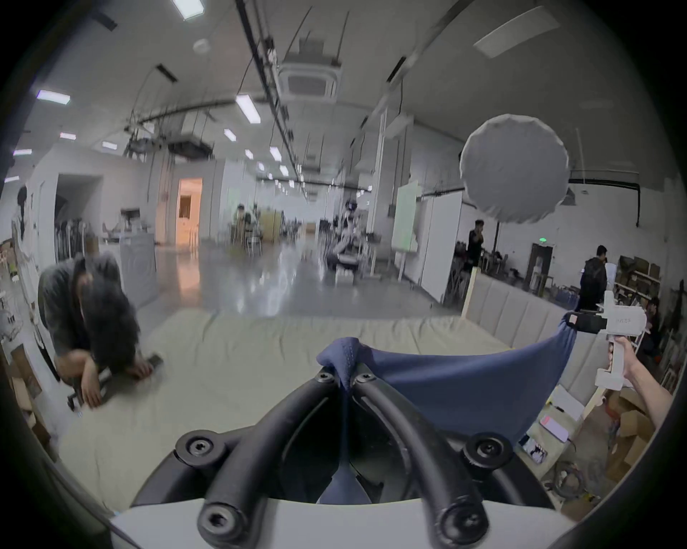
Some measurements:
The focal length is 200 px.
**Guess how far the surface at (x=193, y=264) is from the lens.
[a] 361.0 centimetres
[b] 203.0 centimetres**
[a] 361.0 centimetres

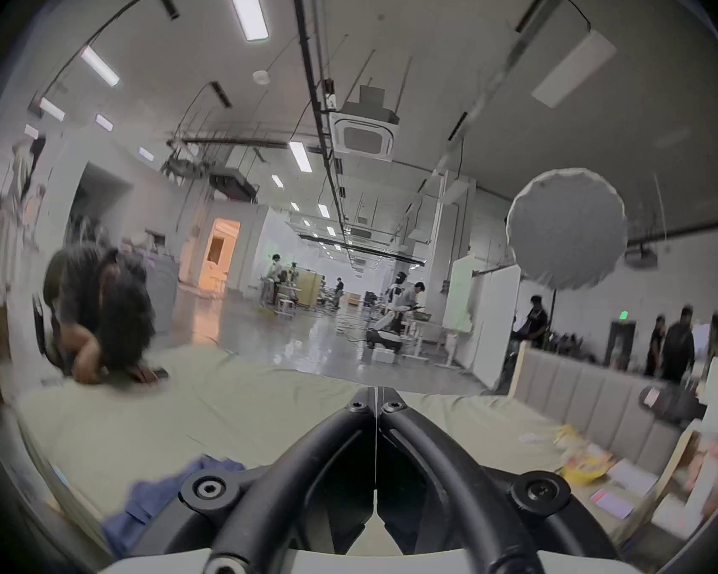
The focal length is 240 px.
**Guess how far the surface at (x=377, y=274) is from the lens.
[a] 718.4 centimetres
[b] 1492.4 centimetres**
[a] 718.4 centimetres

